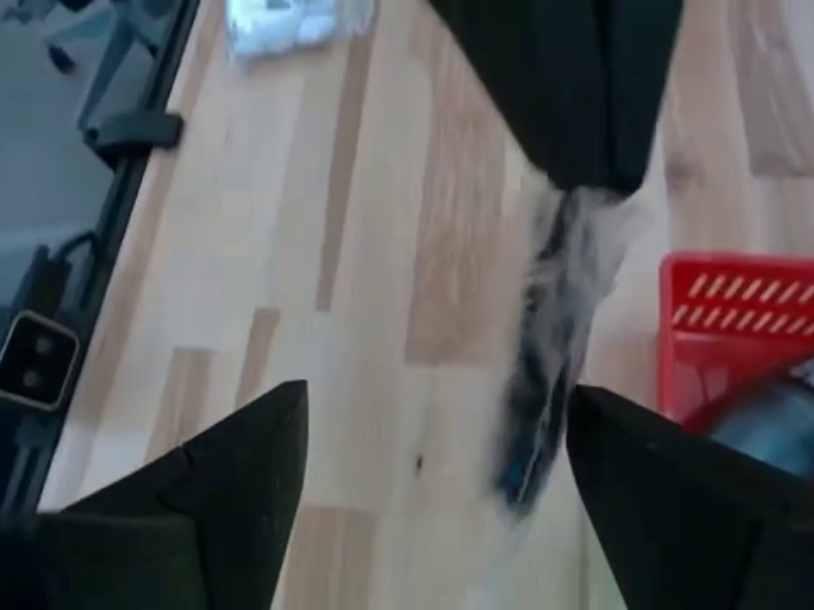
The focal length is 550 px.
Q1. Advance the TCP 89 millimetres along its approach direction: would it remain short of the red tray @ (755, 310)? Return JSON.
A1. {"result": true}

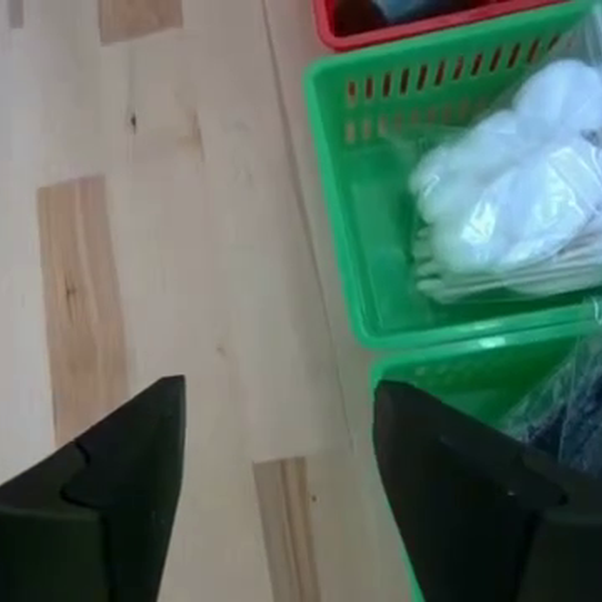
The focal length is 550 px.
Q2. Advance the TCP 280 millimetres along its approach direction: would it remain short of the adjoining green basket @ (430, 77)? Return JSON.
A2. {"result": false}

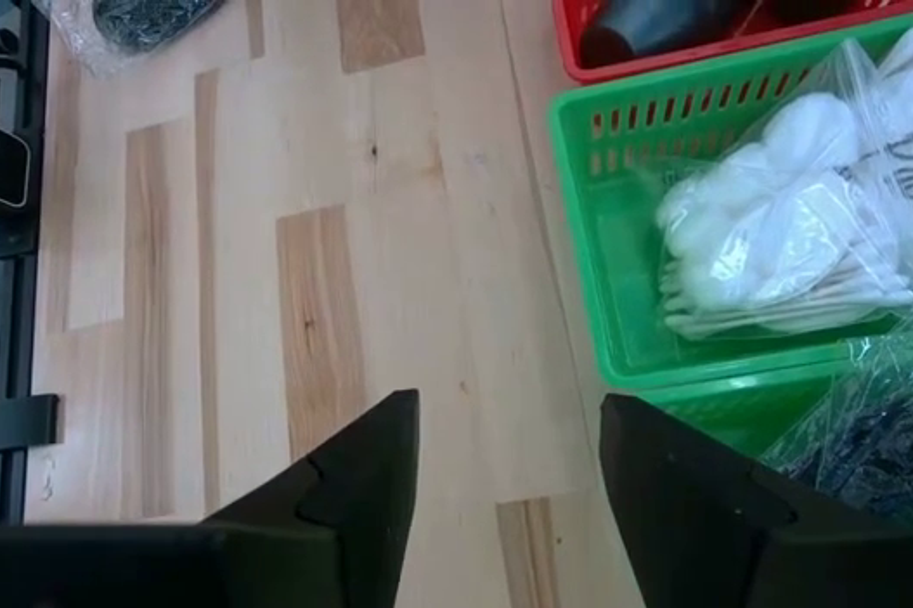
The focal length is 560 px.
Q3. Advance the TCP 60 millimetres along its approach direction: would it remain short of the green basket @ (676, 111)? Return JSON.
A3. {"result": true}

